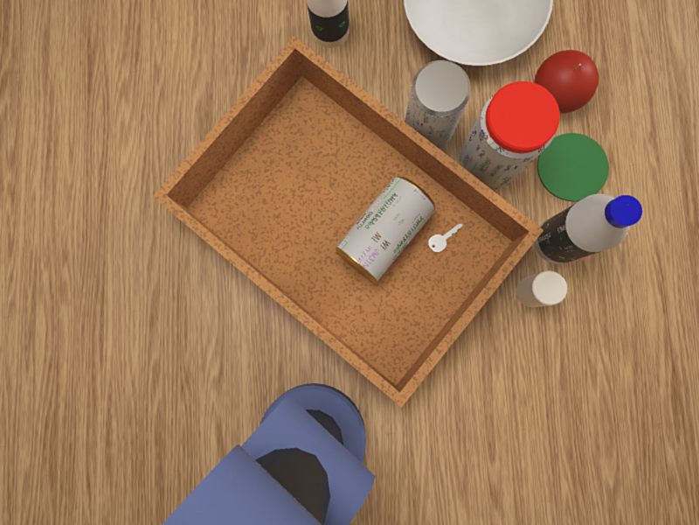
Query: how far is the bottle at (587,227) from the jar at (510,133) in real life
(Unit: cm) Round it.
Result: 12 cm
Query: Which lies at the greater depth: the can at (438,101) or the surface at (586,184)?
Result: My answer is the surface at (586,184).
Query: Quick check: how far is the can at (438,101) from the coaster at (573,167) in cm? Round it.
Result: Estimated: 23 cm.
Query: Distance from camera to the coaster at (573,167): does it exceed 30 cm? Yes or no?
Result: Yes.
Query: is the camera less than 40 cm away from the jar at (510,133)
Yes or no?
Result: No.
